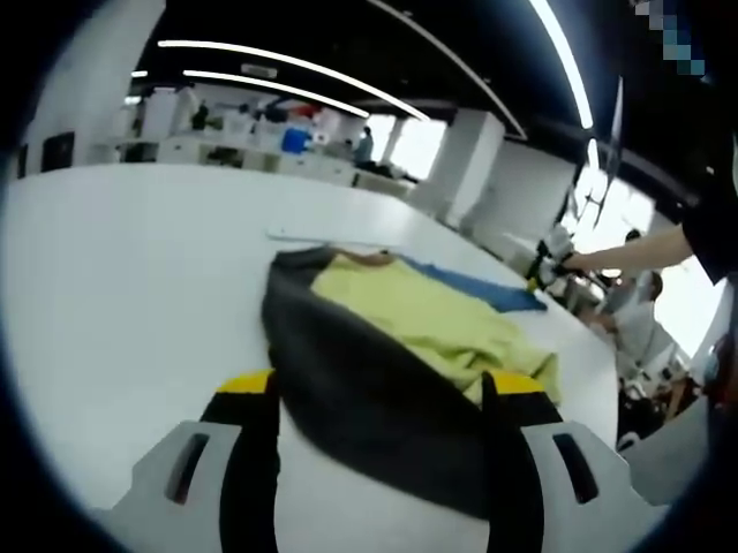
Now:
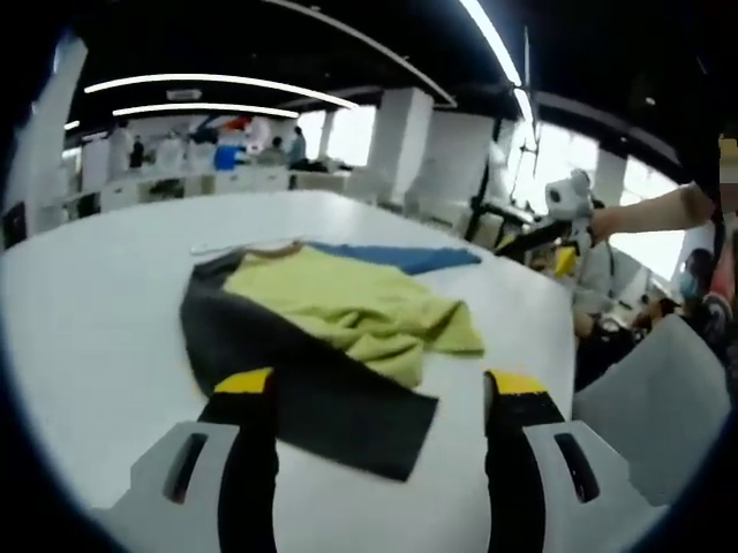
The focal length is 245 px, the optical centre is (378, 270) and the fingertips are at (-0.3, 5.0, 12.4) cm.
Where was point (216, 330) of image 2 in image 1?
[307, 337]
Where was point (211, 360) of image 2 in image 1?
[299, 372]
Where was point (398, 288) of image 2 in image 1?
[499, 329]
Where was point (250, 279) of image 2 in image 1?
[345, 285]
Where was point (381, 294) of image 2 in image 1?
[491, 335]
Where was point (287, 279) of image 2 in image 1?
[386, 294]
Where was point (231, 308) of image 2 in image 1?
[326, 315]
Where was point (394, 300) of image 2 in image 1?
[503, 343]
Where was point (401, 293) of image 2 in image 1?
[506, 336]
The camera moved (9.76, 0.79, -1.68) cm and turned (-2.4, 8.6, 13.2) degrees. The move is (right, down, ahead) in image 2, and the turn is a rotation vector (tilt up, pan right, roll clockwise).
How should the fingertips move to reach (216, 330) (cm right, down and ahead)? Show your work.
In image 1: (307, 337)
Lens distortion: too large to triangulate
Estimated depth: about 19.4 cm
Right of the camera: about -15.7 cm
Down from the camera: about 5.8 cm
Offset = (right, down, depth) - fingertips = (-15.7, 5.8, 19.4) - (-0.3, 5.0, 12.4) = (-15.4, 0.8, 7.0) cm
Between the fingers? no
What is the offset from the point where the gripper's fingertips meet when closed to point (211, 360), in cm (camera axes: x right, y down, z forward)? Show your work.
In image 1: (299, 372)
Lens distortion: too large to triangulate
Estimated depth: about 16.8 cm
Right of the camera: about -14.7 cm
Down from the camera: about 7.9 cm
Offset = (right, down, depth) - fingertips = (-14.7, 7.9, 16.8) - (-0.3, 5.0, 12.4) = (-14.4, 2.9, 4.4) cm
Between the fingers? no
